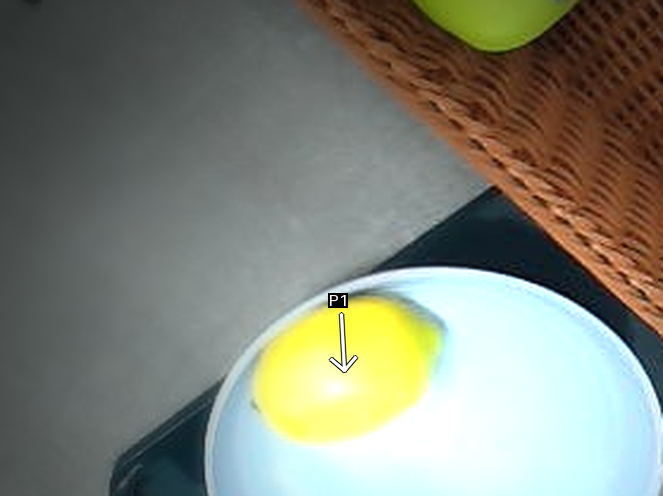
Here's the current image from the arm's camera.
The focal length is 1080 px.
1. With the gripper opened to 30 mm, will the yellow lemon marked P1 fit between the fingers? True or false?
false
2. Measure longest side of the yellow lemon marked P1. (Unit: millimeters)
roughly 83 mm
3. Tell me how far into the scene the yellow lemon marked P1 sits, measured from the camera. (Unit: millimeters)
roughly 427 mm
